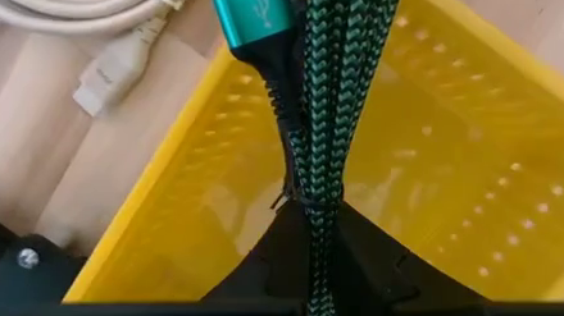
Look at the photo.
foreground pick, the surface at (109,210) vs the surface at (362,252)	the surface at (362,252)
Distance (the yellow bin at (432,160), the surface at (108,294))	13 cm
camera depth of the surface at (92,115)	19 cm
which farther the yellow bin at (432,160) vs the surface at (327,214)	the yellow bin at (432,160)
camera range to the surface at (118,156)	19 cm
more distant of the surface at (108,294) / the surface at (54,69)	the surface at (54,69)
d(the surface at (92,115), the surface at (327,214))	14 cm
the surface at (109,210) distance from the surface at (118,156)	3 cm
